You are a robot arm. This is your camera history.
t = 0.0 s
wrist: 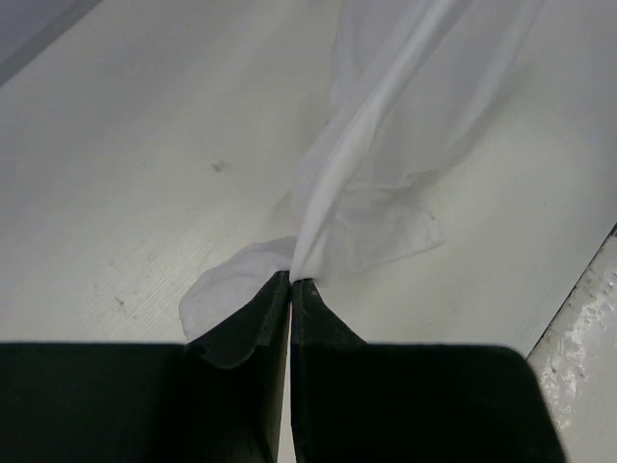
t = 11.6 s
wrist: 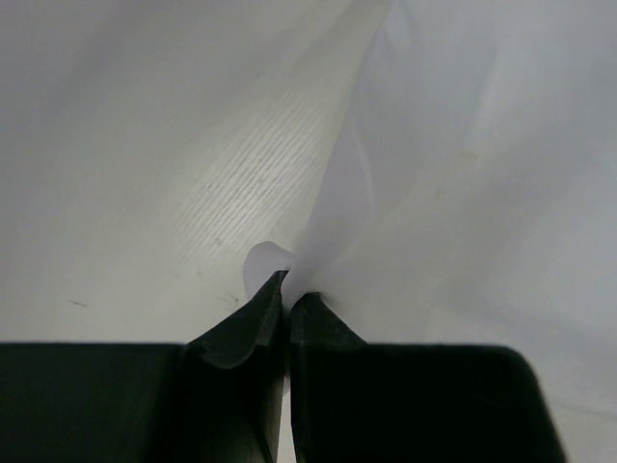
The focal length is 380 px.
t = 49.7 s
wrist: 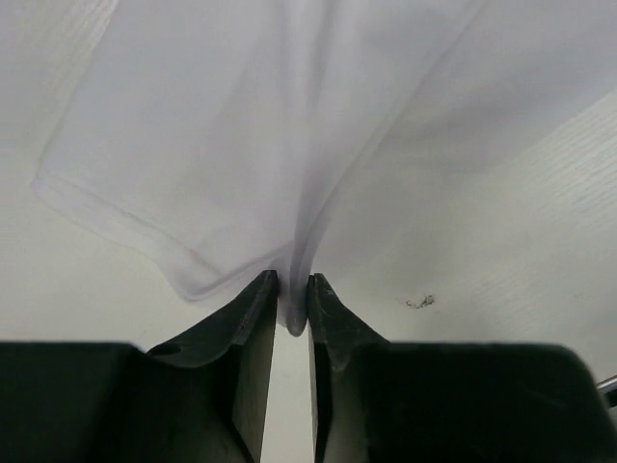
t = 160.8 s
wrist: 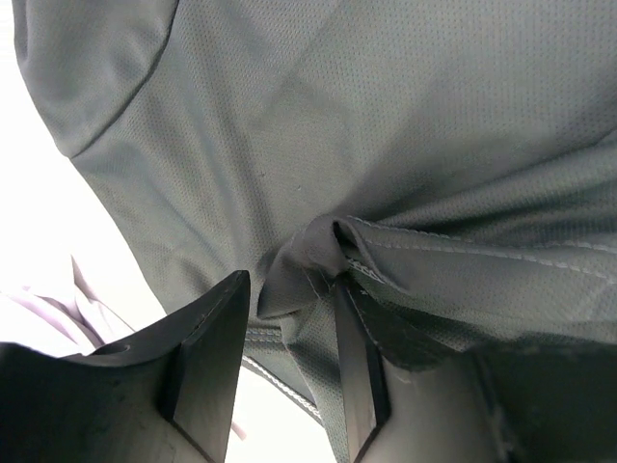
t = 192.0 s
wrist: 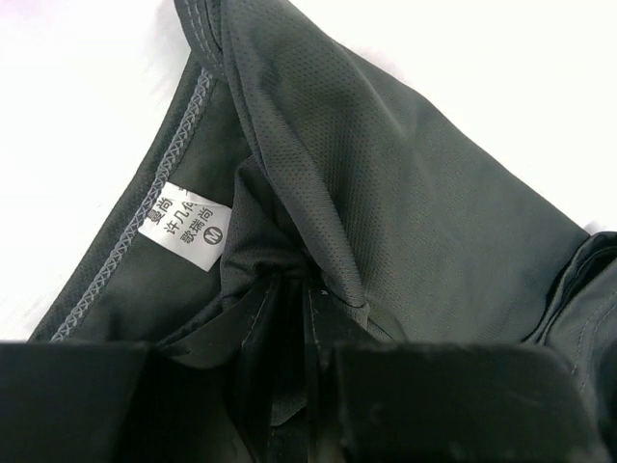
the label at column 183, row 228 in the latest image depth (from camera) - 0.135m
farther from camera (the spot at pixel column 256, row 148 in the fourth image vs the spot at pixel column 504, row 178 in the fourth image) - The spot at pixel column 256, row 148 in the fourth image
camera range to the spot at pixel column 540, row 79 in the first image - 0.517m
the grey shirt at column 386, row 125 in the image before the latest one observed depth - 0.117m
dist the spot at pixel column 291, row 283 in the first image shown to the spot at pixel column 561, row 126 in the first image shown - 0.547m
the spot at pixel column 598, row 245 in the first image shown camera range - 0.490m
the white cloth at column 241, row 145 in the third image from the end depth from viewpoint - 0.174m
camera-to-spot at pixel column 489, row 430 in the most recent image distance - 0.029m
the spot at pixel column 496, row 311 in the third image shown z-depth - 0.221m
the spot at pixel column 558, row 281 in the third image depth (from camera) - 0.209m
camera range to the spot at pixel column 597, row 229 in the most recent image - 0.211m
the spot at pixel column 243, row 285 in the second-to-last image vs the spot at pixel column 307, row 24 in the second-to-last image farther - The spot at pixel column 243, row 285 in the second-to-last image
